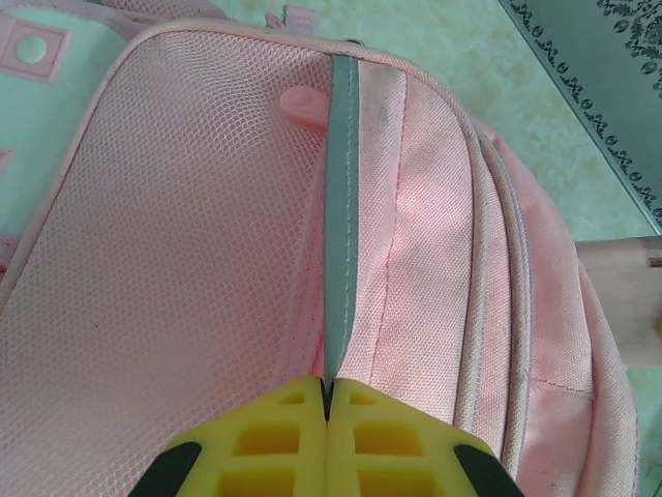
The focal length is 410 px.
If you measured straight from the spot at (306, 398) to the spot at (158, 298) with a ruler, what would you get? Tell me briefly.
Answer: About 74 mm.
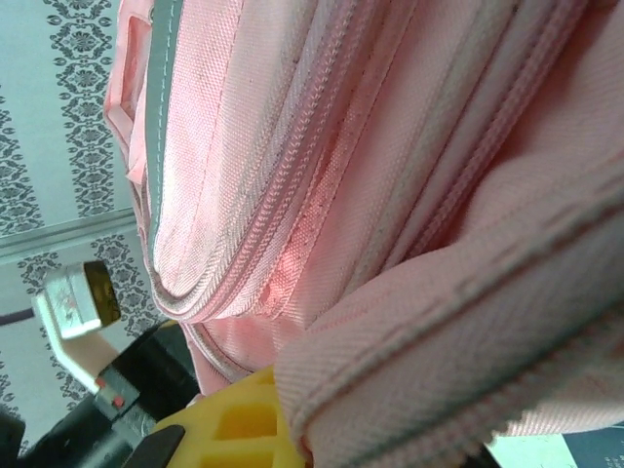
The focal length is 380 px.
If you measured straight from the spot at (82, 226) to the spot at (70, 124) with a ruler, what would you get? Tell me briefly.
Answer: About 302 mm.
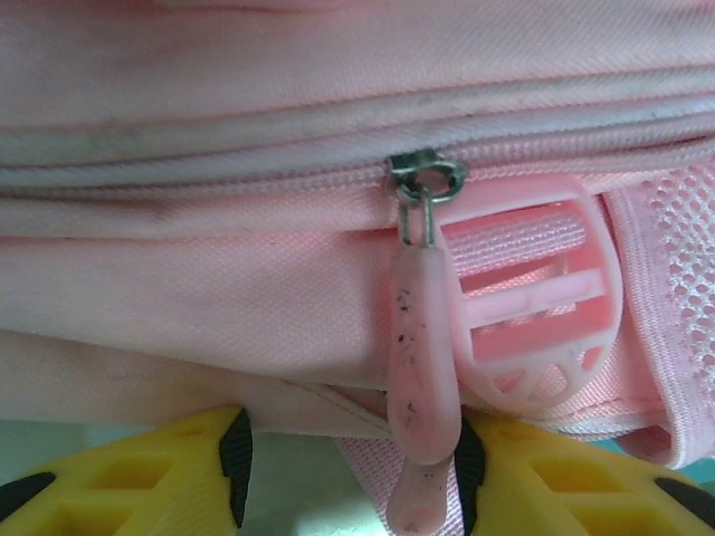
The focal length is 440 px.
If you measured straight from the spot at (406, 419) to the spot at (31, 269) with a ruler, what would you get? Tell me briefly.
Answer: About 65 mm.
